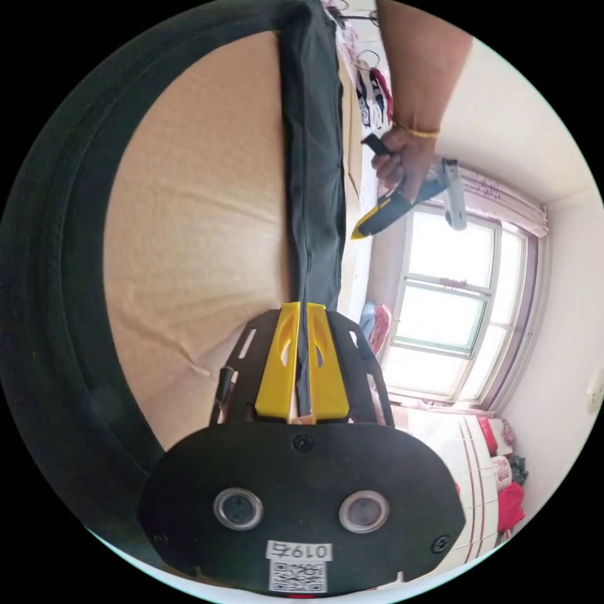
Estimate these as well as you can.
Query: I want to know how far the spot at (431, 240) is from the camera. Tell me briefly.
Result: Approximately 6.5 ft.
Query: So how far away from us is the spot at (425, 408) in this picture? Answer in a sentence.
Result: It's 6.6 ft away.
Query: How far away does the spot at (438, 220) sit from the point where this was shot? Tell me briefly.
Result: Approximately 6.2 ft.
Query: How far away from the viewer does the spot at (445, 392) sit? Answer in a sentence.
Result: It's roughly 7.3 ft from the lens.
Query: Camera-to-spot at (426, 285) range? Tell me briefly.
Result: Depth: 7.0 ft.
Query: how far is it the spot at (434, 339) to the spot at (438, 220)
Tell me briefly.
Result: ~5.7 ft
